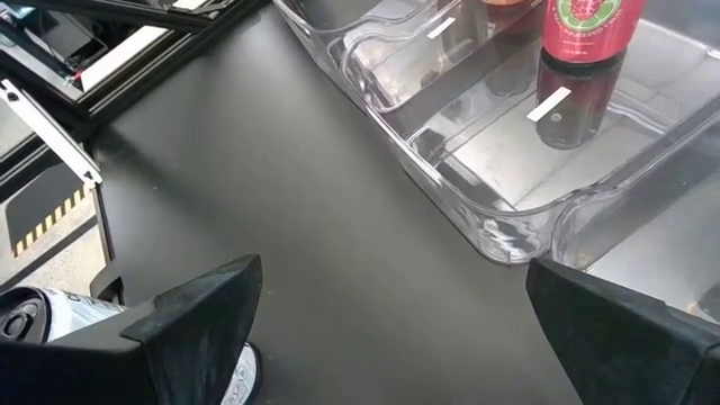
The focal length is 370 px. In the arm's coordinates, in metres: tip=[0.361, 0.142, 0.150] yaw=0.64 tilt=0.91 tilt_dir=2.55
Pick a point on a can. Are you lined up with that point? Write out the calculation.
Can: pixel (591, 26)
Spot straight below the gripper: (471, 336)
Gap right in the picture ≈ 0.117 m
Gap up in the picture ≈ 0.201 m
Picture right, in the arm's axes = (cos(yaw), sin(yaw)) = (cos(0.64), sin(0.64)) = (0.802, 0.597)
Picture up, in the arm's axes = (-sin(yaw), cos(yaw)) = (-0.597, 0.802)
Move = gap right × picture right + gap up × picture up = 0.117 × (0.802, 0.597) + 0.201 × (-0.597, 0.802) = (-0.026, 0.231) m
New position = tip + move = (0.361, 0.142) + (-0.026, 0.231) = (0.335, 0.373) m
Distance to move = √((-0.026)² + 0.231²) = 0.232 m
Lined up (within 0.02 m)? 0.232 ≥ 0.02, so no
